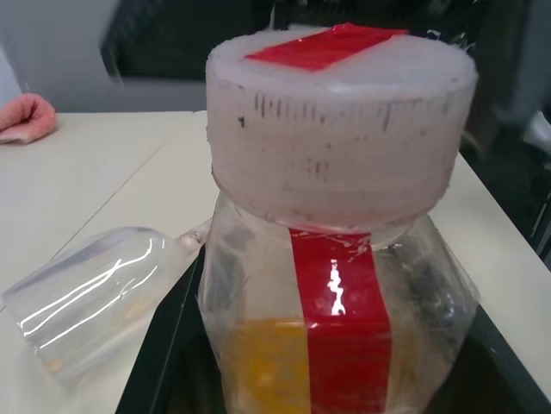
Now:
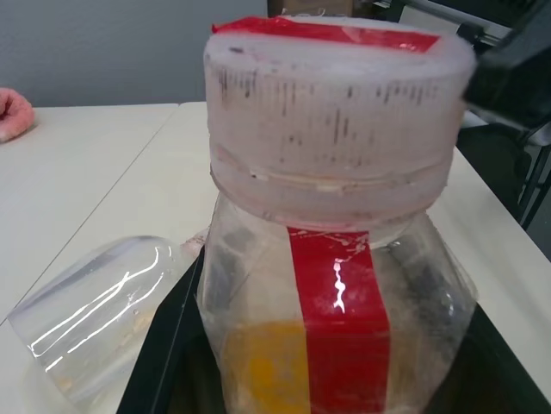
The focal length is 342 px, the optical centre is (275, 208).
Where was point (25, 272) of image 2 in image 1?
[31, 262]
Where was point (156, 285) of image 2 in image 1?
[149, 276]
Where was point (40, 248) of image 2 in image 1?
[48, 241]
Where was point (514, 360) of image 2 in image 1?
on the gripper
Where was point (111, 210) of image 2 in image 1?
[117, 208]
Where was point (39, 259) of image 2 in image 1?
[45, 250]
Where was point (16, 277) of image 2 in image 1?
[22, 266]
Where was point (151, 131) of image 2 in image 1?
[164, 136]
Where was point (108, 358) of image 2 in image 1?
[97, 343]
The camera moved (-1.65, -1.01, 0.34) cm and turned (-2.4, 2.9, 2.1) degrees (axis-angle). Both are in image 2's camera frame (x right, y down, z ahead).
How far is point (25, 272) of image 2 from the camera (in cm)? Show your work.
In image 1: (31, 262)
Lens distortion: small
Corrected for the turn = (31, 262) rotated by (2.4, -2.9, -2.1) degrees = (8, 259)
Parallax in x = 8 - 25 = -17 px
Pixels from centre = 8 - 275 = -267 px
Depth = (focal length × move right - pixels from centre × move ahead) / parallax = (342 × (-1.65) - (-267) × 0.34) / (-17) = (-564.3 - (-90.78)) / (-17) = -473.52 / (-17) = 27.9 cm
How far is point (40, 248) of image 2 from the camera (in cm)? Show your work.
In image 1: (48, 241)
Lens distortion: small
Corrected for the turn = (48, 241) rotated by (2.4, -2.9, -2.1) degrees = (24, 236)
Parallax in x = 24 - 40 = -16 px
Pixels from centre = 24 - 275 = -251 px
Depth = (focal length × move right - pixels from centre × move ahead) / parallax = (342 × (-1.65) - (-251) × 0.34) / (-16) = (-564.3 - (-85.34)) / (-16) = -478.96 / (-16) = 29.9 cm
